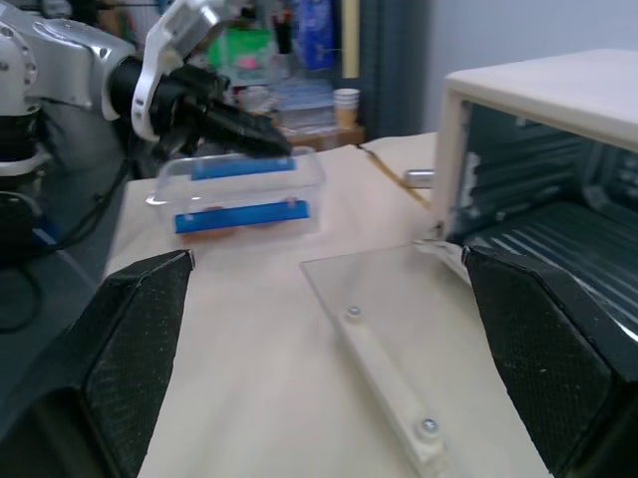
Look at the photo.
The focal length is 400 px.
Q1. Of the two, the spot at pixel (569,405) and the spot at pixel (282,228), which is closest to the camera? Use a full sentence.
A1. Of the spot at pixel (569,405) and the spot at pixel (282,228), the camera is closer to the spot at pixel (569,405).

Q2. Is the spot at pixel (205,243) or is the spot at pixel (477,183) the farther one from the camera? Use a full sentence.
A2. Between the spot at pixel (205,243) and the spot at pixel (477,183), the more distant from the lens is the spot at pixel (205,243).

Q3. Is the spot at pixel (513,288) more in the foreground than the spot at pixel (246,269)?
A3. Yes.

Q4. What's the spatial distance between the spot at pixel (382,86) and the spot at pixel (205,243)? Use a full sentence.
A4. The straight-line distance between the spot at pixel (382,86) and the spot at pixel (205,243) is 27 inches.

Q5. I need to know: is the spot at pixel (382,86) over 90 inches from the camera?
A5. No.

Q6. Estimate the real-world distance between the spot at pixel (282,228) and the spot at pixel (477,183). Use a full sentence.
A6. A string stretched from the spot at pixel (282,228) to the spot at pixel (477,183) would measure 9 inches.

